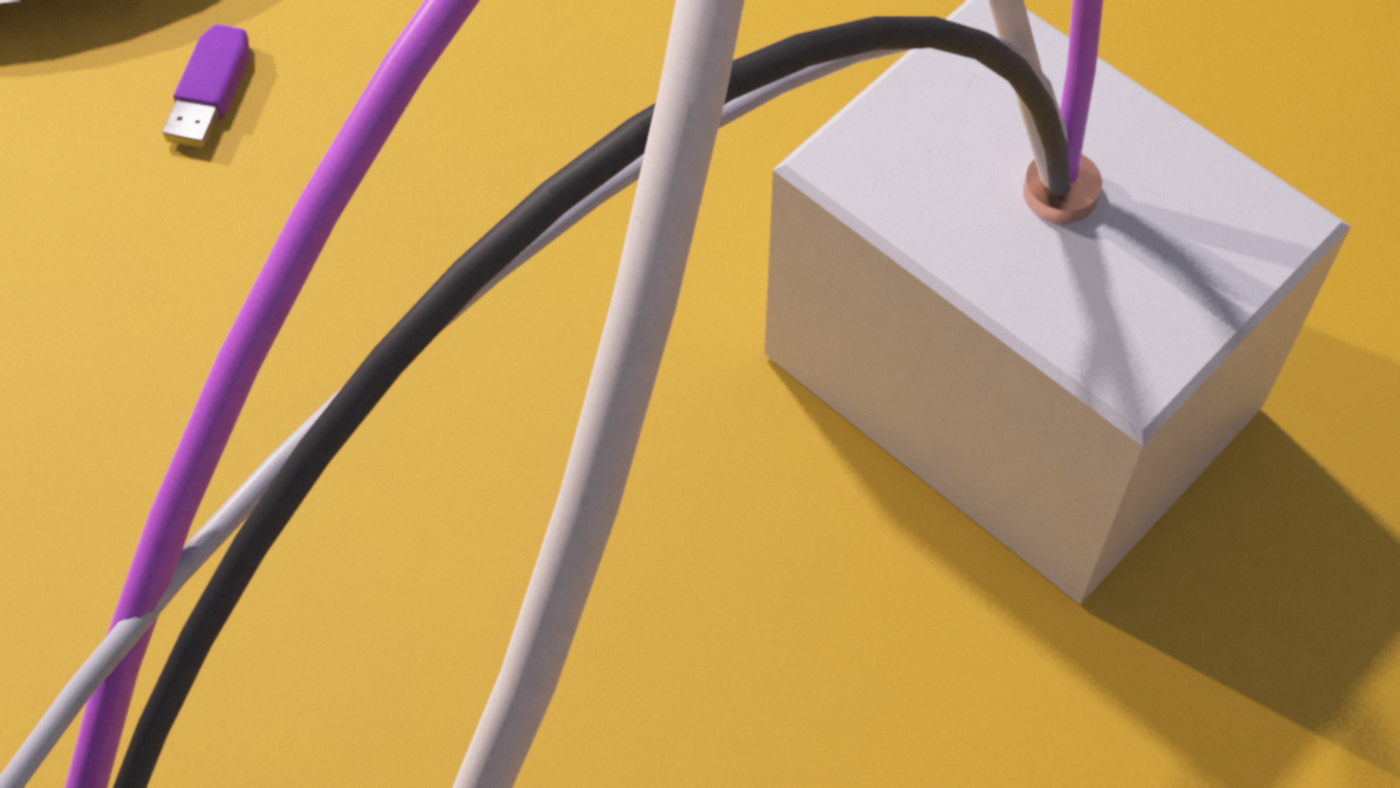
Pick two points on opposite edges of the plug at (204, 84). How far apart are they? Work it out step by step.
Real size ≈ 1.6 cm
Opposite edges: (182, 75), (232, 97)
Size in the image = √((232 − 182)² + (97 − 75)²) = 55 px
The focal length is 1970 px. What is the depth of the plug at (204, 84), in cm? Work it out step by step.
Depth = focal length × real size ÷ size in the image = 1970 × 1.6 ÷ 55 = 57.3 cm
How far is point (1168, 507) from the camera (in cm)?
49.8
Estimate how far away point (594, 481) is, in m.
0.213
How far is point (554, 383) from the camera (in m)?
0.521
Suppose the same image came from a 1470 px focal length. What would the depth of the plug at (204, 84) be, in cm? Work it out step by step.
Depth = focal length × real size ÷ size in the image = 1470 × 1.6 ÷ 55 = 42.8 cm
